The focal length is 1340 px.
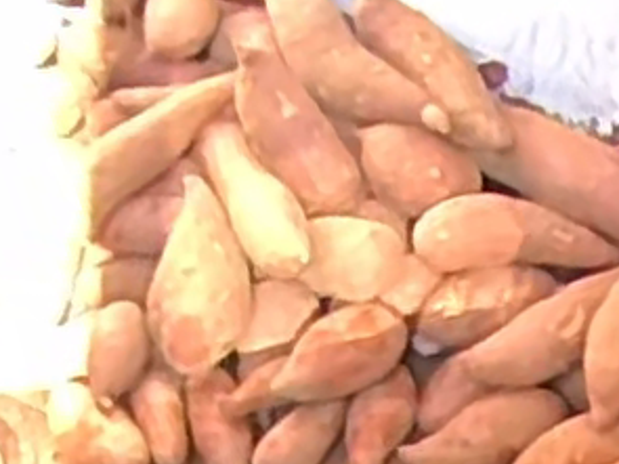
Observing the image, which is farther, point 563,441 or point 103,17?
point 103,17

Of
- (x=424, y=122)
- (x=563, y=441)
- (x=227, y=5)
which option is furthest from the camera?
(x=227, y=5)

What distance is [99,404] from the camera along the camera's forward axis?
837mm

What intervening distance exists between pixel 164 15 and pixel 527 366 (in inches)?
14.77

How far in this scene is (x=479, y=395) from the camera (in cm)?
83.2

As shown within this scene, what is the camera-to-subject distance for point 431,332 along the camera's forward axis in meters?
0.871

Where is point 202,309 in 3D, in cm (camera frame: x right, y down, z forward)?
(-6.7, 4.9, 85.0)

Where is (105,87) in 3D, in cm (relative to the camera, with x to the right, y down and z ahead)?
(-14.7, -10.5, 98.7)

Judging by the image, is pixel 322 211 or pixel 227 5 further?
pixel 227 5

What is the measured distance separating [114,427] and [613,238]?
343 millimetres

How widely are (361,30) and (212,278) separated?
0.207 metres

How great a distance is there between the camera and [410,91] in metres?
0.892

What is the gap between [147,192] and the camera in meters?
0.920

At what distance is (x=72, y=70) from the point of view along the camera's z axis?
3.187ft

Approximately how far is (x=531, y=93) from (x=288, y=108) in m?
0.179

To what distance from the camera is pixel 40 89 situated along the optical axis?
101.3 centimetres

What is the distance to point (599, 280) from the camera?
843mm

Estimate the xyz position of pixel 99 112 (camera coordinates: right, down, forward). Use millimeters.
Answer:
(-150, -85, 974)

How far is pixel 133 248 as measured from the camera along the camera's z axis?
0.925m

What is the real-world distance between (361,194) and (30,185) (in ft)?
0.907

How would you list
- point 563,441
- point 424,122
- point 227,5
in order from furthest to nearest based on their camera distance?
point 227,5
point 424,122
point 563,441

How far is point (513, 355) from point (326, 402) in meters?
0.120
